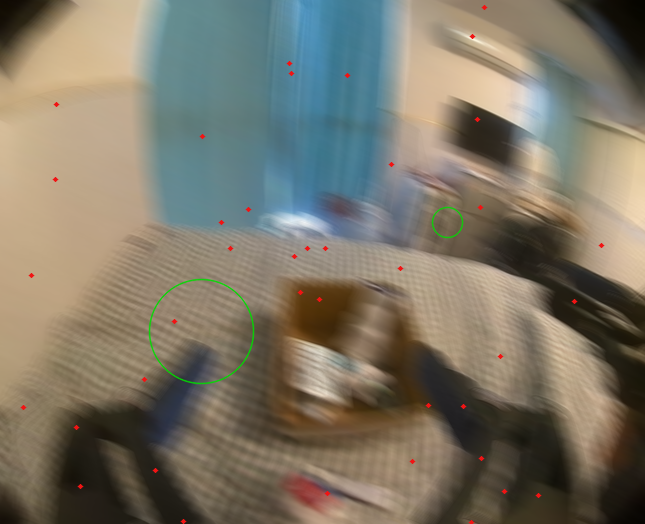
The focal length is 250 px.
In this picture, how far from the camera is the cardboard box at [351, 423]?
23.0 cm
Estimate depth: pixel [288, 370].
32.3 cm
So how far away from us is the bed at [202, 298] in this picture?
47.4 cm
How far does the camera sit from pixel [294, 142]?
195.8 cm
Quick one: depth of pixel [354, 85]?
163.7 cm
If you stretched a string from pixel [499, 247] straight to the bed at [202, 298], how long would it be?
156.9 cm
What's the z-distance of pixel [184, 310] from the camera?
44.2 cm
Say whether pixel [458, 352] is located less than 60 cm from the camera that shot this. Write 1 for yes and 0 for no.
1
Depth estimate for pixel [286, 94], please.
170.1 cm
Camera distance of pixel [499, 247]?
120.3 cm
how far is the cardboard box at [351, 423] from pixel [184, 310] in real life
37.5 cm
